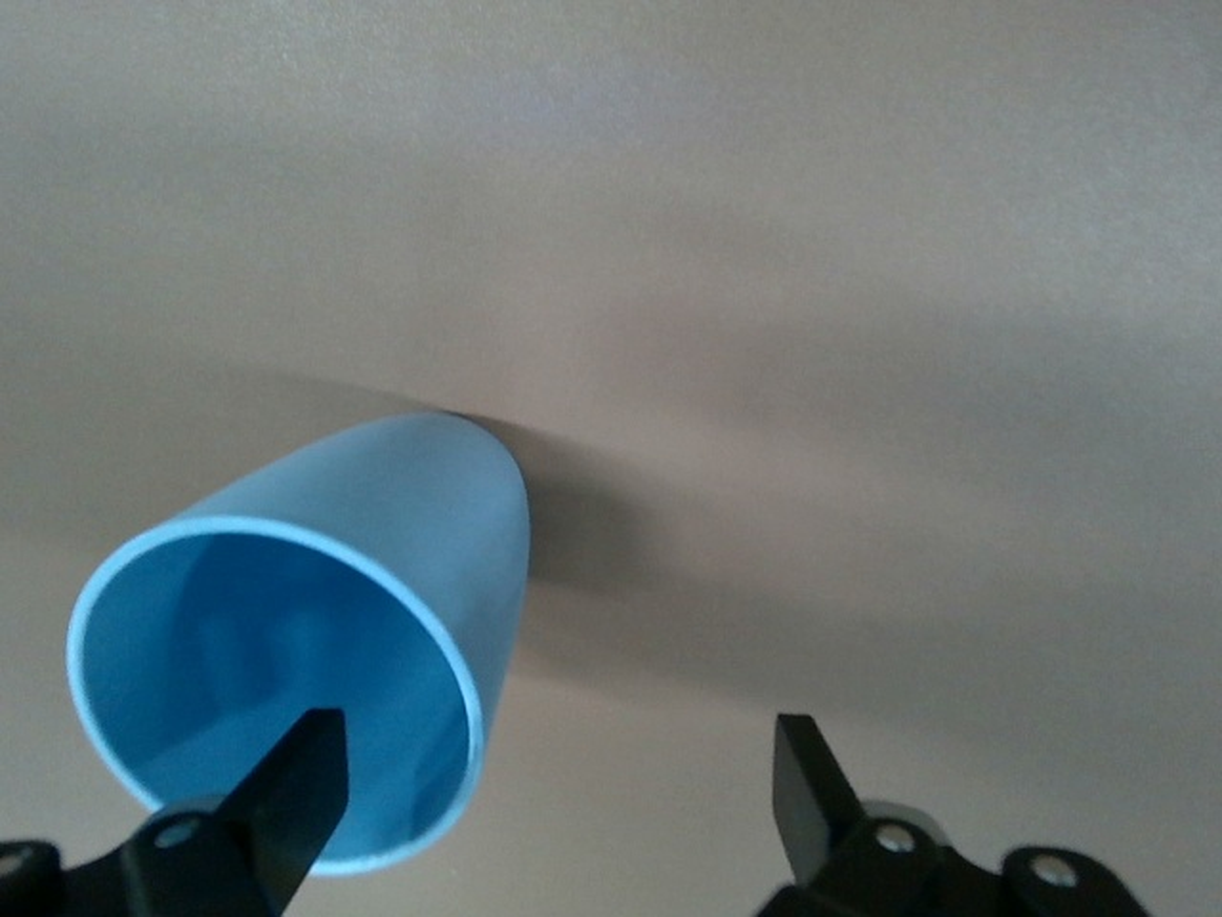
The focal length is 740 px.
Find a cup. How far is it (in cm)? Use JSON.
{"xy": [197, 631], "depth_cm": 16.4}
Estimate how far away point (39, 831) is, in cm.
30.1
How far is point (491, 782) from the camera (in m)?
0.268
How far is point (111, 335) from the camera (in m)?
0.222
